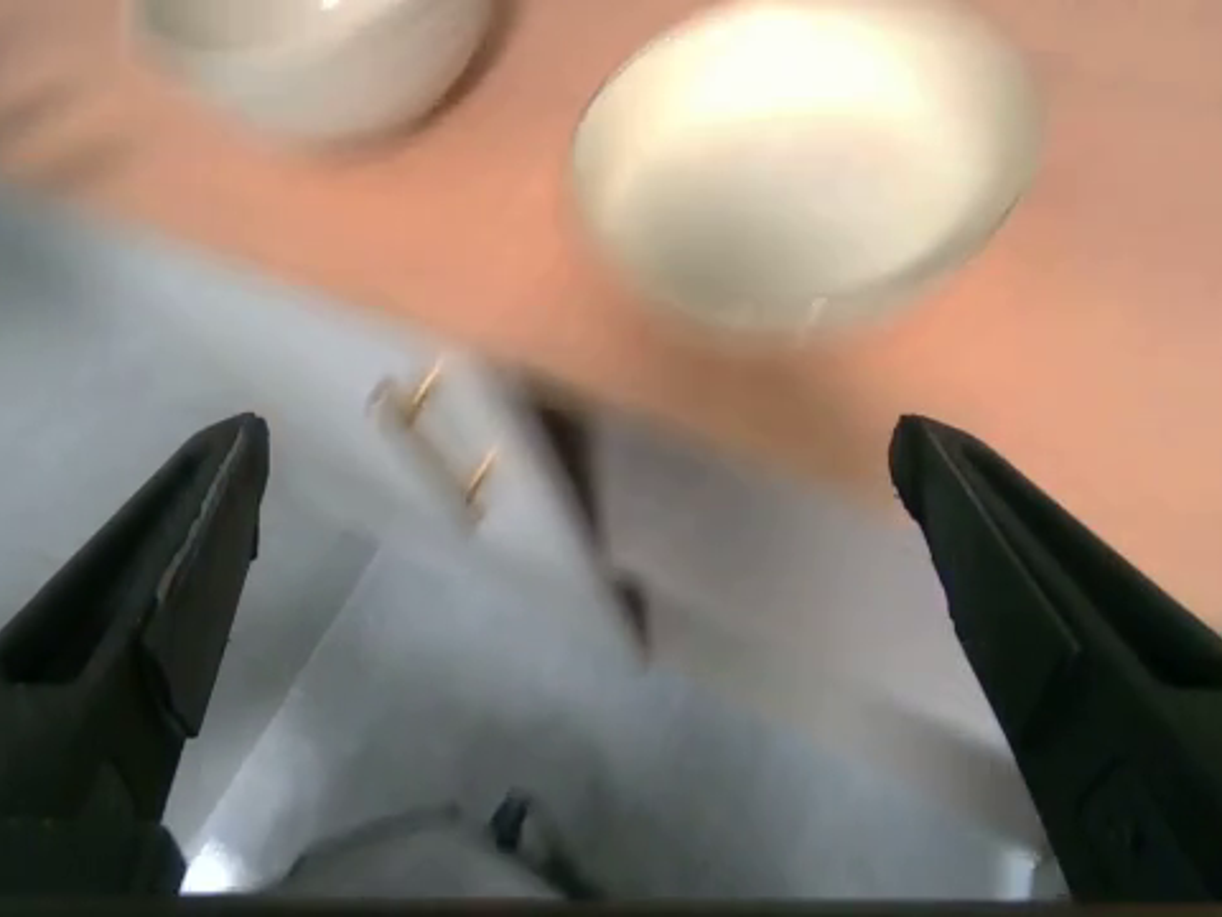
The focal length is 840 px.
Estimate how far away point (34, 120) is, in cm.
46.2
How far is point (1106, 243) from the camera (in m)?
0.268
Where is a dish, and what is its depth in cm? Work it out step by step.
Pixel: (808, 154)
Opposite edges: (571, 162), (1029, 177)
Size in the image = sqrt((1029 - 571)^2 + (177 - 162)^2) = 458 px
Physical size: about 15.1 cm
Depth = focal length * physical size / size in the image = 840 * 15.1 / 458 = 27.7 cm
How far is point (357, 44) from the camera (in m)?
0.288
